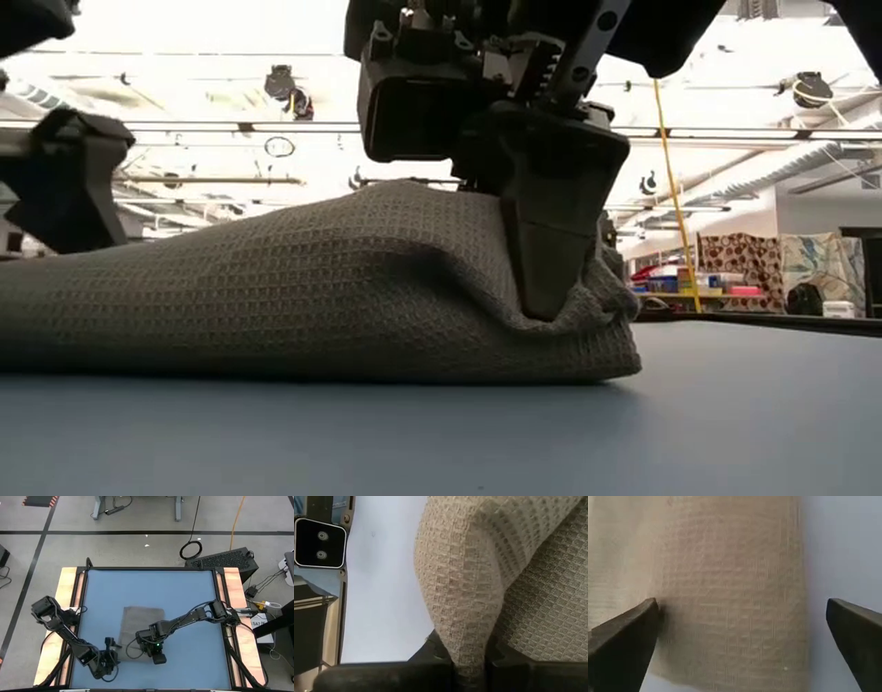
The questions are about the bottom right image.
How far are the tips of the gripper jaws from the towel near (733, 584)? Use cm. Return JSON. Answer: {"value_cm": 1.5}
